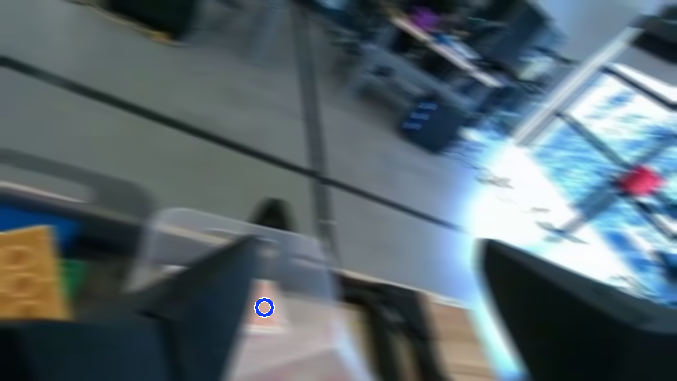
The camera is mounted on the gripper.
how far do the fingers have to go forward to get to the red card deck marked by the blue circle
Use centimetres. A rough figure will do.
16 centimetres
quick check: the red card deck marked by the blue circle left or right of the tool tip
left
